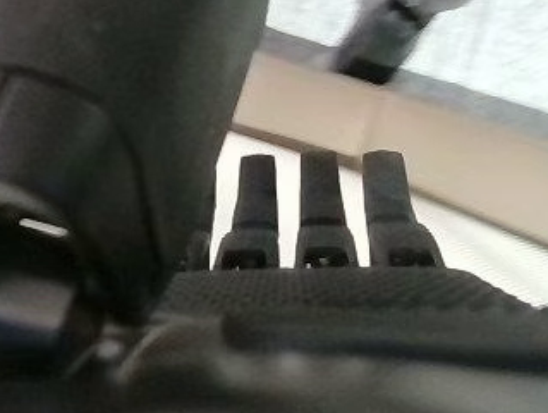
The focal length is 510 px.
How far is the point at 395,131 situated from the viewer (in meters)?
0.382

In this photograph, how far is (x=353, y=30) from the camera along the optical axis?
2.187 ft

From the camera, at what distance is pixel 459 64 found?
65.9cm

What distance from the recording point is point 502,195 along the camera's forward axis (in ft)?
1.200

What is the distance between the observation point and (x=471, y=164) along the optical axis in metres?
0.376

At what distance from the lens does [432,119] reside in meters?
0.395

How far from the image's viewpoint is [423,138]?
383 millimetres
